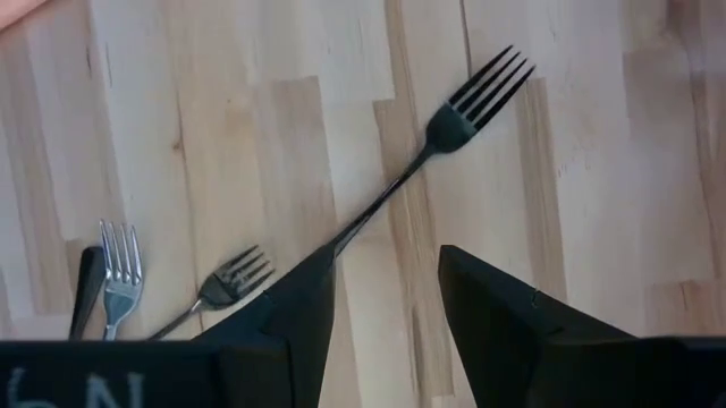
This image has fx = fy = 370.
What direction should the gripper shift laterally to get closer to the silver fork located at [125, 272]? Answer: Left.
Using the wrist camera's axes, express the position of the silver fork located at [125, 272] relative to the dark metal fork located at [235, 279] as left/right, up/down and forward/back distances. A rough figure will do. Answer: Left 3 inches / up 0 inches / forward 0 inches.
